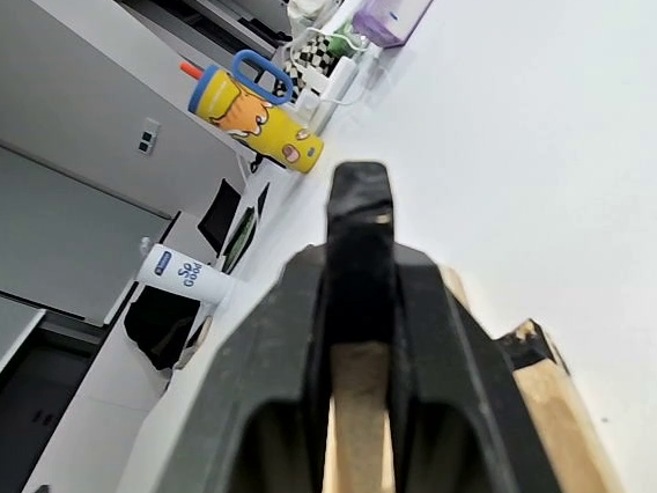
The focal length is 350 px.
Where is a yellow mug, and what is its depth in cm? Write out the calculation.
Location: (221, 101)
Edges: (236, 138), (259, 95)
Size in pixels = √((259 − 236)² + (138 − 95)²) = 49 px
Physical size ≈ 7.6 cm
Distance from the camera = focal length × physical size ÷ size in pixels = 350 × 7.6 ÷ 49 = 54.3 cm
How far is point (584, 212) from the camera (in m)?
0.134
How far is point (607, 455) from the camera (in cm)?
9.4
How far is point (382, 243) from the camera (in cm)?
6.8
